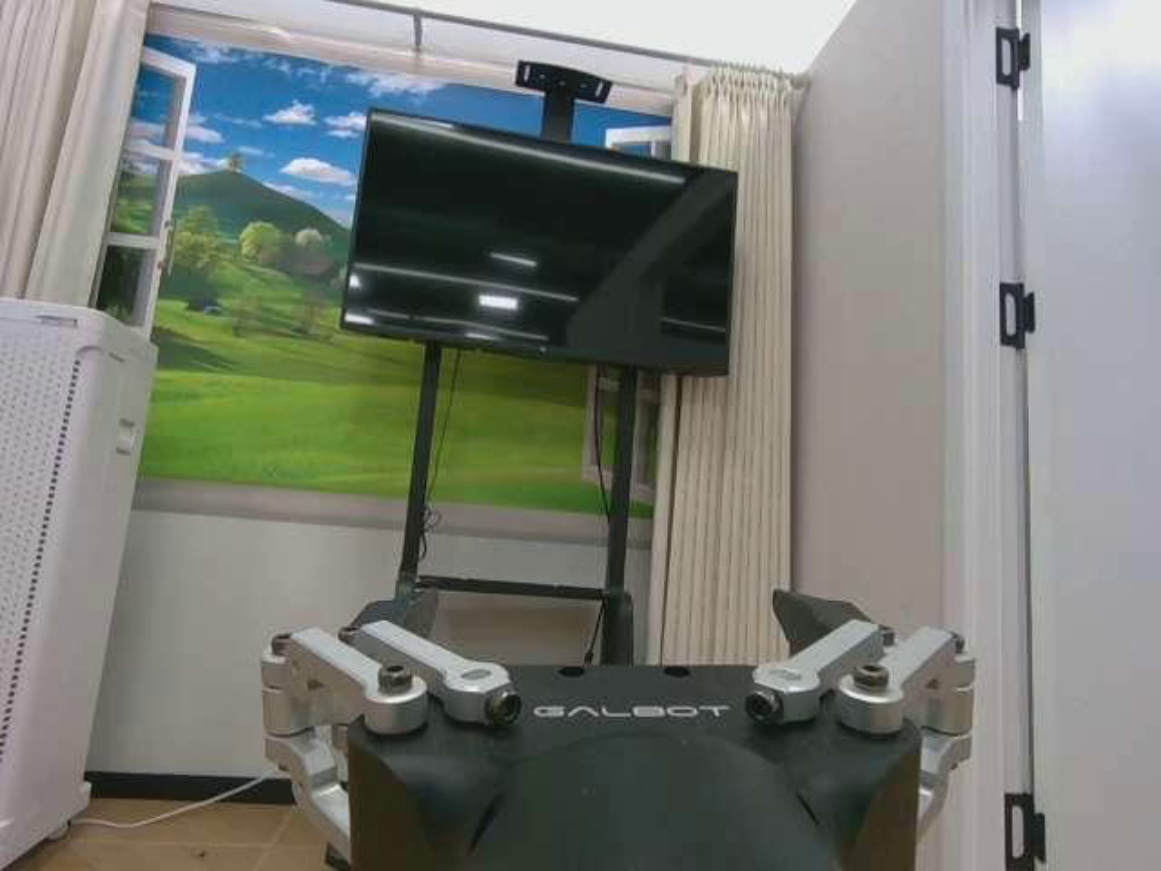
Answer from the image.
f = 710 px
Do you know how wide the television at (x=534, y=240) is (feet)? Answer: It's about 1.8 feet across.
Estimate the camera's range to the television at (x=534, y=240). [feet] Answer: Depth: 5.8 feet.
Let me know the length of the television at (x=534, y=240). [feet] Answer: I'd say 3.2 feet.
